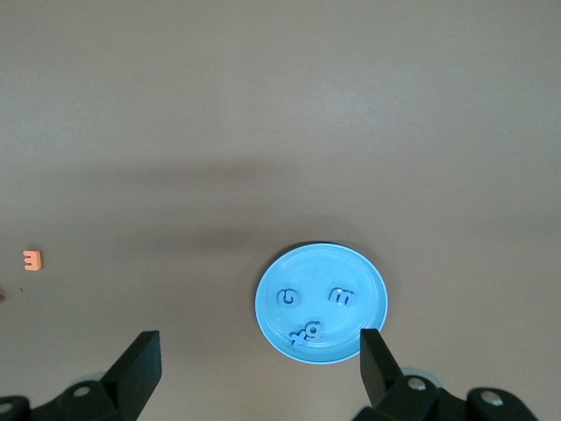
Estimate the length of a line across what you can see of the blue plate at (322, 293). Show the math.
Physical size: about 19.7 cm
Edge pixels: (276, 348), (364, 257)
Size in pixels = sqrt((364 - 276)^2 + (348 - 257)^2) = 127 px
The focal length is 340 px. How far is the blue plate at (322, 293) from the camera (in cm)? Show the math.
Depth = focal length * physical size / size in pixels = 340 * 19.7 / 127 = 52.7 cm
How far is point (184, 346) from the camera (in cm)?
55.3
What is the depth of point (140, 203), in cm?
50.1
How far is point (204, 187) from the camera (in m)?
0.494
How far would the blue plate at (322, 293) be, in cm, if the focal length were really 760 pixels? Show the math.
Depth = focal length * physical size / size in pixels = 760 * 19.7 / 127 = 117.9 cm
